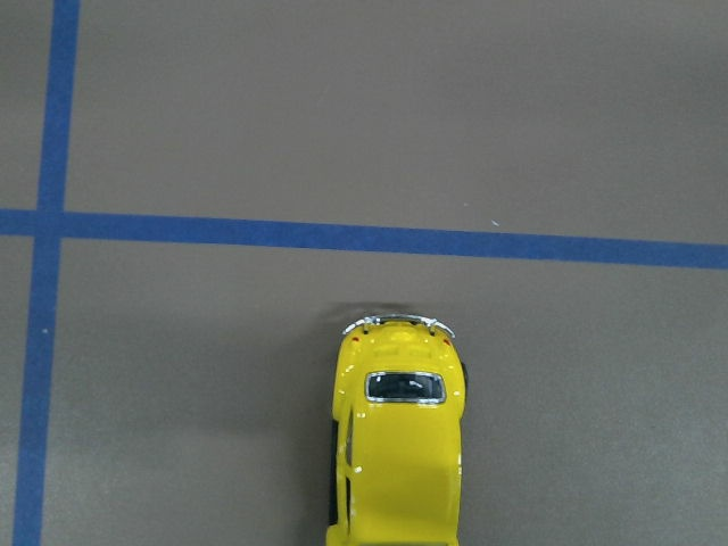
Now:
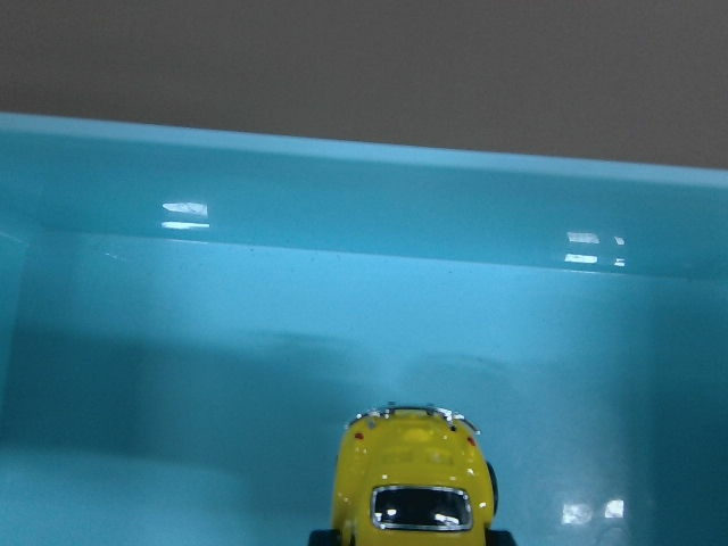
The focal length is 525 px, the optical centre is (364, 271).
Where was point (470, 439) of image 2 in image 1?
moved
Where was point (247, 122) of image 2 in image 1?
out of view
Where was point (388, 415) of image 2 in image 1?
moved
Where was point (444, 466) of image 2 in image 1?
moved
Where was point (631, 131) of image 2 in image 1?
out of view
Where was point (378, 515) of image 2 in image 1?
moved
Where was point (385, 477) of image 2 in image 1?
moved
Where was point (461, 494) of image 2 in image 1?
moved
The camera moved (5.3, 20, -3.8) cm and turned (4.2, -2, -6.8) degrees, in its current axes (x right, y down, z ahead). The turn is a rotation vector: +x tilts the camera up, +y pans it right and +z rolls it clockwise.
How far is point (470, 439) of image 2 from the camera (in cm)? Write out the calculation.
In image 1: it moved, so can't triangulate
Depth ≈ 15.4 cm
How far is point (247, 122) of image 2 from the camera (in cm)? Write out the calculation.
In image 1: out of view, so can't triangulate
Depth ≈ 22.9 cm
